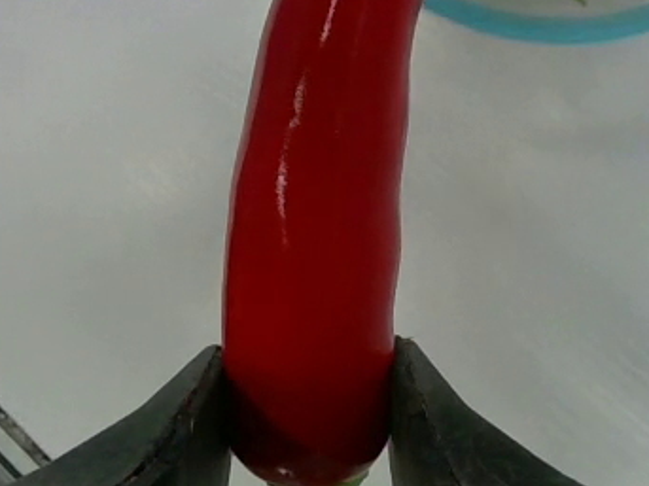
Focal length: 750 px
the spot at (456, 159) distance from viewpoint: 27.8 centimeters
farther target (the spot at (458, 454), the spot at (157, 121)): the spot at (157, 121)
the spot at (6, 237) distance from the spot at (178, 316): 9.2 centimeters
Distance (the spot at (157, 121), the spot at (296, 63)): 21.0 centimeters
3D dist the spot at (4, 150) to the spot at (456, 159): 20.2 centimeters
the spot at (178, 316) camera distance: 31.7 centimeters
